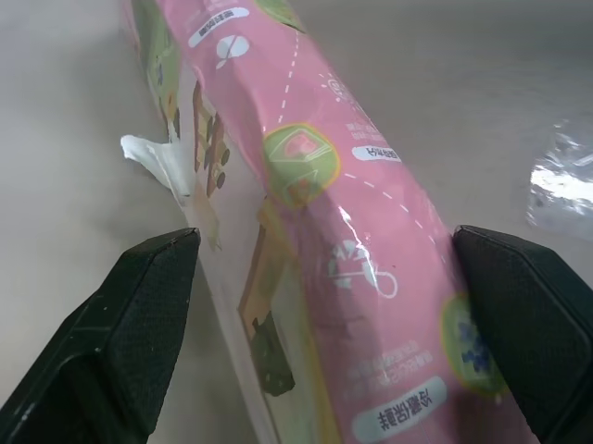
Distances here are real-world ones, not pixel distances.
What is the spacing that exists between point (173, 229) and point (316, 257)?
8.7 centimetres

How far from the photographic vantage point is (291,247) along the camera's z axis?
0.084 metres

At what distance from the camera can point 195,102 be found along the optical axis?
118 millimetres

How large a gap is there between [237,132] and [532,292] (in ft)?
0.253

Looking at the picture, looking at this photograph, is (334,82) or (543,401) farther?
(334,82)

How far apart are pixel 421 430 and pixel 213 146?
90 millimetres

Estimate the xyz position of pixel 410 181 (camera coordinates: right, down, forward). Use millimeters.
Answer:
(29, -10, 92)

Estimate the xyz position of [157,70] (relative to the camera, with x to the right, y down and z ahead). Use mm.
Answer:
(-55, -61, 146)

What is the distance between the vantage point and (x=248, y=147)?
0.311 feet

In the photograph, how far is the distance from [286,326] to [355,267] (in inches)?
0.97

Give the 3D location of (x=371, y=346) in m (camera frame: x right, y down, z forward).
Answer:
(0.014, 0.024, 0.070)

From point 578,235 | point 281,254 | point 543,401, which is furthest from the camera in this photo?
point 578,235

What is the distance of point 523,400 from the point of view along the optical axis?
70 millimetres

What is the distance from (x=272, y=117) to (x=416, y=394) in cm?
7.0

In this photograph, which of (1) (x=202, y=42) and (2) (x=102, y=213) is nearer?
(1) (x=202, y=42)

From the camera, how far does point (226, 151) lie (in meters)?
0.104

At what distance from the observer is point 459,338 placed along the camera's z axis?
7.7 centimetres

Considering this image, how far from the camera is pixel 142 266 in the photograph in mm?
71

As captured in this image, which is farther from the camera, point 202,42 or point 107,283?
point 202,42

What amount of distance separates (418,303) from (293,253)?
0.094ft

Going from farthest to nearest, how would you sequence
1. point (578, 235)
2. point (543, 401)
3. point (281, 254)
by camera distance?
1. point (578, 235)
2. point (281, 254)
3. point (543, 401)

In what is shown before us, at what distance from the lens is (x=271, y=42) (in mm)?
106

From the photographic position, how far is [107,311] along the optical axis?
0.062m
